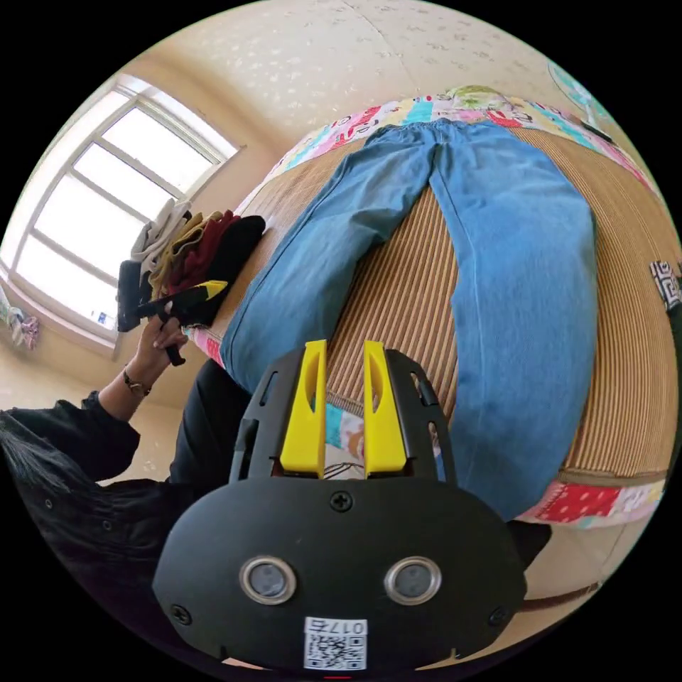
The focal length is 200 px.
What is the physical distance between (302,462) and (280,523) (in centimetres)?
2.3

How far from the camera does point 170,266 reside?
390 mm

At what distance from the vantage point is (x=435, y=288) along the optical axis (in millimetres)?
211

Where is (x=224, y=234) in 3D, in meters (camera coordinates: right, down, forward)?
(-0.355, -0.345, 0.485)

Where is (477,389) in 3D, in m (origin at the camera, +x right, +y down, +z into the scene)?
(0.118, 0.035, 0.151)

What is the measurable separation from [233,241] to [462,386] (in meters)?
0.657

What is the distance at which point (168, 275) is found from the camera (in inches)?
15.54

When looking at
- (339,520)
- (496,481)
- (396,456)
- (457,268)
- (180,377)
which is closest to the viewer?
(339,520)

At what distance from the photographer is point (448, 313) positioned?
195 mm

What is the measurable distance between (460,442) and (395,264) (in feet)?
0.733

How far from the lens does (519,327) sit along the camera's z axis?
14.2cm

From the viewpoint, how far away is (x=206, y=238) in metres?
0.430

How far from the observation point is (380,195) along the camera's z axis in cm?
30.4

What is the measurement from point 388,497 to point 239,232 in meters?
0.687

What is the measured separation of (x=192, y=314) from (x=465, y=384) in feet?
2.080

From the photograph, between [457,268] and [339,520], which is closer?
[339,520]

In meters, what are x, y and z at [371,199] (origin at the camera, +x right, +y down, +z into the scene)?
(0.054, -0.277, 0.309)

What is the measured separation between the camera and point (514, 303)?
0.483 feet

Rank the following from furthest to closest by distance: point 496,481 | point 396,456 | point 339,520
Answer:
point 496,481, point 396,456, point 339,520

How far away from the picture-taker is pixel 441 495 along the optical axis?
44mm

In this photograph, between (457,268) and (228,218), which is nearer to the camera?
(457,268)

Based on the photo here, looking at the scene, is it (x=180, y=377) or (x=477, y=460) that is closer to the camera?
(x=477, y=460)

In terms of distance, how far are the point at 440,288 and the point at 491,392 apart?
0.128 meters
